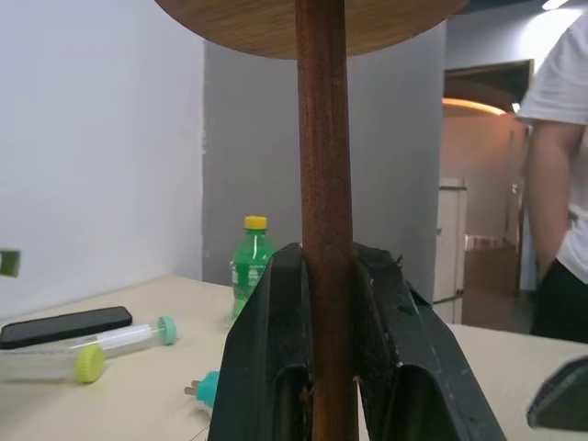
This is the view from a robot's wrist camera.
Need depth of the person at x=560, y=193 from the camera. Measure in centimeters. Estimated at 69.2 centimeters.
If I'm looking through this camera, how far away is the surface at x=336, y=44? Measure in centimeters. Approximately 8.8 centimeters.
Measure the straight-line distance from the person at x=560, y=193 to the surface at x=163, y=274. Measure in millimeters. Somewhere around 823 millimeters.
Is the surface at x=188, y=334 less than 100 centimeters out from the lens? Yes.
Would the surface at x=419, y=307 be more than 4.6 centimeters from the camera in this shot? Yes.
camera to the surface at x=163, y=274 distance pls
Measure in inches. Its depth is about 31.1 inches.
